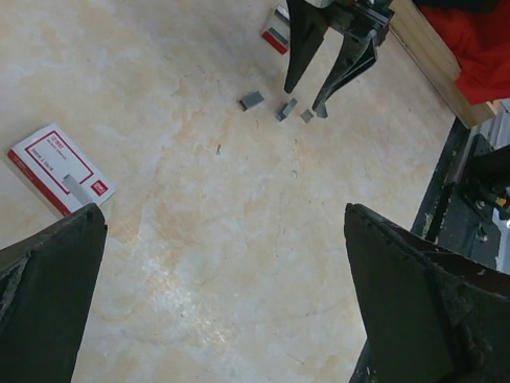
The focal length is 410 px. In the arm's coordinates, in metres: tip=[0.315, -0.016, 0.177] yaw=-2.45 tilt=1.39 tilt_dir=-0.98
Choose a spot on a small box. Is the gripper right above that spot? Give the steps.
Small box: at (46, 157)
Going straight down, the gripper lands at: (109, 293)
Offset right in the picture ≈ -0.060 m
Offset up in the picture ≈ 0.082 m
Picture right, in the arm's axes = (cos(yaw), sin(yaw)) = (cos(-2.45), sin(-2.45)) = (-0.770, -0.638)
Picture up, in the arm's axes = (-sin(yaw), cos(yaw)) = (0.638, -0.770)
Move = offset right · picture right + offset up · picture up = -0.060 · (-0.770, -0.638) + 0.082 · (0.638, -0.770) = (0.099, -0.025) m
Target = tip + move = (0.315, -0.016) + (0.099, -0.025) = (0.414, -0.041) m
Distance to move = √(0.099² + (-0.025)²) = 0.102 m
Lined up (within 0.02 m)? 0.102 ≥ 0.02, so no
